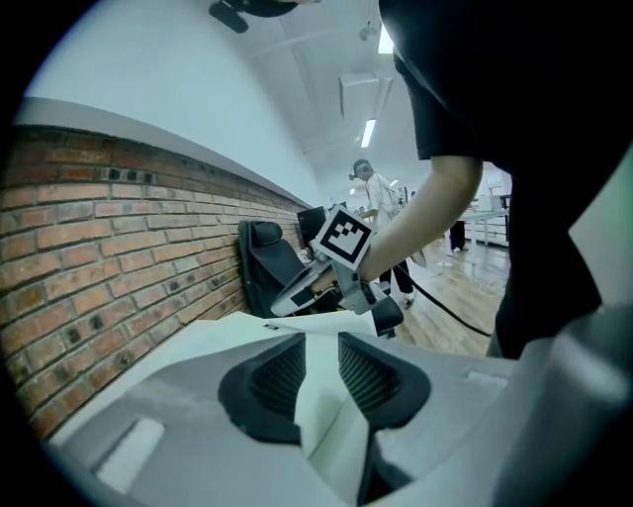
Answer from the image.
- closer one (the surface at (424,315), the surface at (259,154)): surface at (259,154)
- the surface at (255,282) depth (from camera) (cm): 72.5
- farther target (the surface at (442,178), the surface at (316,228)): surface at (316,228)
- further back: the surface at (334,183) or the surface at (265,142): surface at (334,183)
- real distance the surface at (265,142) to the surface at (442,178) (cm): 134.0
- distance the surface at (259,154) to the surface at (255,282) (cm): 87.8
